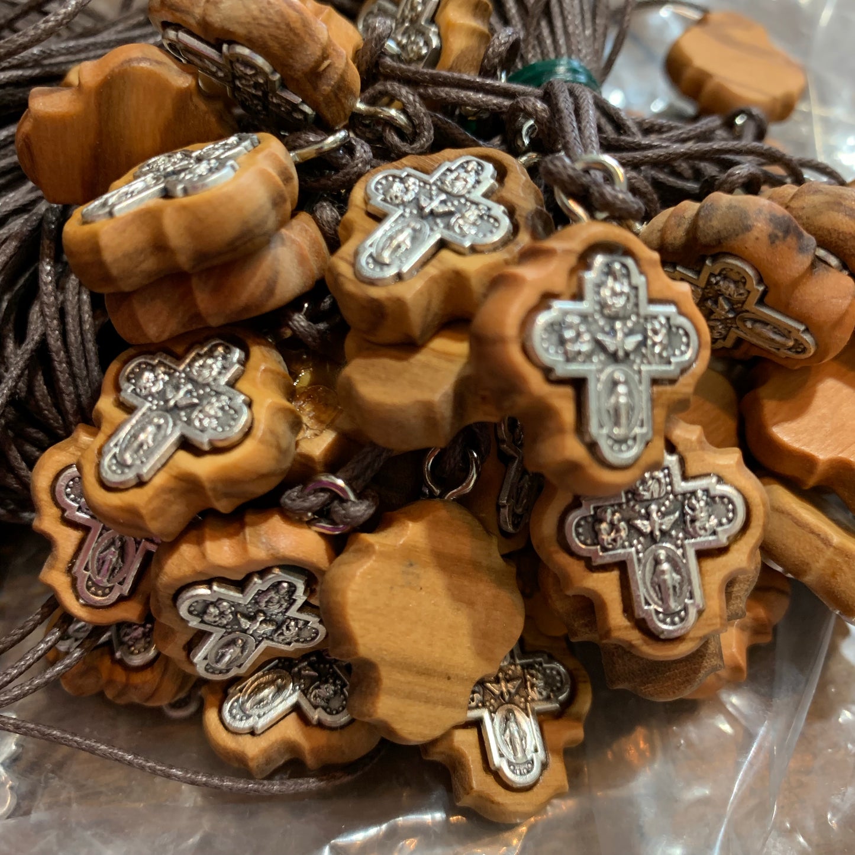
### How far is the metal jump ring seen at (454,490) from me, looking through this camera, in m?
The camera is 0.135 m from the metal jump ring seen at (454,490).

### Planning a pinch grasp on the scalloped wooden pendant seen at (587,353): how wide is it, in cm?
Around 2.4 cm across.

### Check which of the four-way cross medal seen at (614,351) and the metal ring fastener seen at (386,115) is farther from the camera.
The metal ring fastener is the farther one.

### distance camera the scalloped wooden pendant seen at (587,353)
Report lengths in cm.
10.9 cm, roughly.

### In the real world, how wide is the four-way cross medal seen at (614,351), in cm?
I'd say 1.7 cm.

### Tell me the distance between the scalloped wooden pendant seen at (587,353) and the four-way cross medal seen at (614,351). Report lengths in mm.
Best guess: 3 mm.

